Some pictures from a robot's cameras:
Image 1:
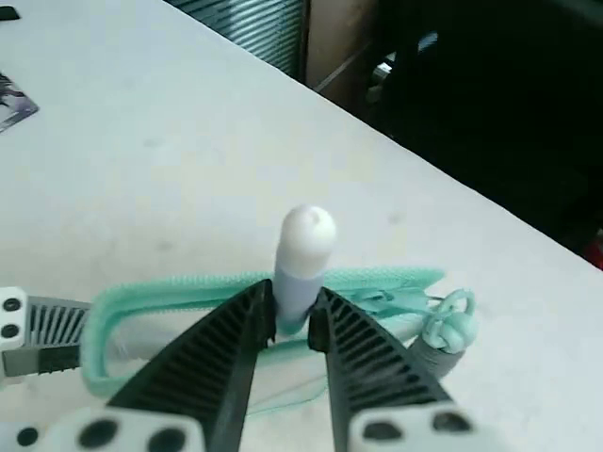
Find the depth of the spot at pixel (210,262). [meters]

0.363 meters

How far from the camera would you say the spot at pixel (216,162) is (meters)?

0.430 meters

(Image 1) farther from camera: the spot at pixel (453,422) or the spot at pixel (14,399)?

The spot at pixel (14,399)

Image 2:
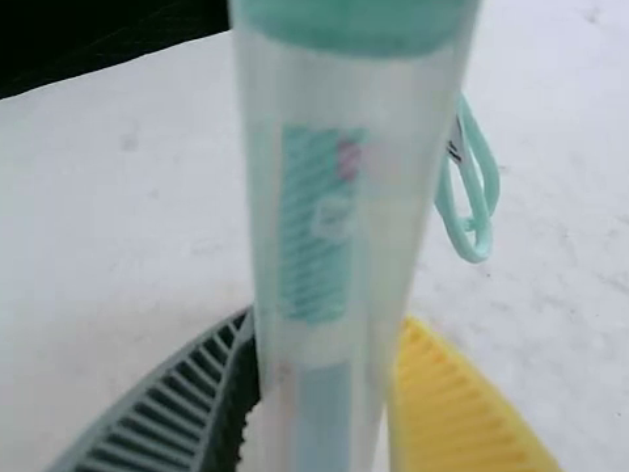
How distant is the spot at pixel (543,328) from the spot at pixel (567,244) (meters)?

0.059 meters

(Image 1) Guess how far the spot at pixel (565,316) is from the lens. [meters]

0.379 meters

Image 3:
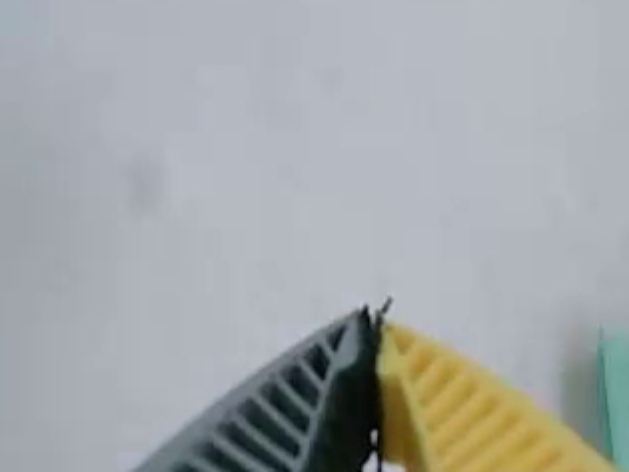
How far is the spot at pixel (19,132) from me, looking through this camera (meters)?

0.344 meters

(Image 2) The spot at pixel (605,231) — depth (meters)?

0.310 meters

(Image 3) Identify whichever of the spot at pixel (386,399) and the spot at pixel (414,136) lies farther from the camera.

The spot at pixel (414,136)

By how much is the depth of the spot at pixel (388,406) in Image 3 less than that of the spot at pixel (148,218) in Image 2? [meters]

0.206 meters

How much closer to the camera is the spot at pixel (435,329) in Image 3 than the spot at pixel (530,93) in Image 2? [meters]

0.095 meters

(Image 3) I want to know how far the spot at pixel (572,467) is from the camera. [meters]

0.100 meters

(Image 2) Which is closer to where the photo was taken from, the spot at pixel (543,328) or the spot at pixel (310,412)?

The spot at pixel (310,412)

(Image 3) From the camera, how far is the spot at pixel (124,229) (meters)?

0.334 meters

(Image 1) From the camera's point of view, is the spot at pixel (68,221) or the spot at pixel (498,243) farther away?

The spot at pixel (498,243)

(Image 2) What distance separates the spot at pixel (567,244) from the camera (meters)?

0.304 meters

